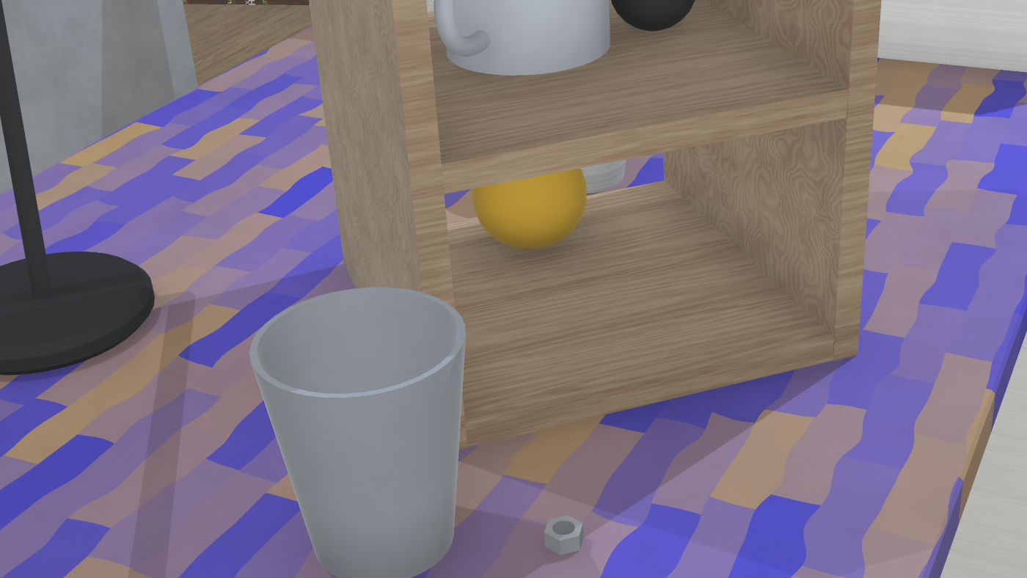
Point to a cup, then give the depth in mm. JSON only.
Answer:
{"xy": [373, 441], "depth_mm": 568}

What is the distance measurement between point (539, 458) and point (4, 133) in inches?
14.63

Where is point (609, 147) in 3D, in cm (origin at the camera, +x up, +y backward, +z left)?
(6.6, -65.4, -4.5)

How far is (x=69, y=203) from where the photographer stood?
1.002 meters

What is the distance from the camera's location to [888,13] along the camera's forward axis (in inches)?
45.11

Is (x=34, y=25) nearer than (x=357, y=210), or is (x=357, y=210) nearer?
(x=357, y=210)

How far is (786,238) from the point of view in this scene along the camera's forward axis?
77.9cm

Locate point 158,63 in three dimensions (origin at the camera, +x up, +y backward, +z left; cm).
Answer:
(24.1, -149.2, 37.9)

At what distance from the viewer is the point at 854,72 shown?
67.8cm

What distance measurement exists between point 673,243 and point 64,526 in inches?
15.41

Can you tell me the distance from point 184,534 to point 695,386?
10.59 inches

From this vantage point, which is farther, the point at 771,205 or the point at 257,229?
the point at 257,229

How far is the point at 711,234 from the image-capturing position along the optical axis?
2.836 ft

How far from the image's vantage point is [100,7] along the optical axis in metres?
1.400

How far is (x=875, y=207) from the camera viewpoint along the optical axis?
0.918 meters

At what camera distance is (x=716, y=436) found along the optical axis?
0.700m

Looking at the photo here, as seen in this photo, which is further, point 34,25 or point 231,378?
point 34,25
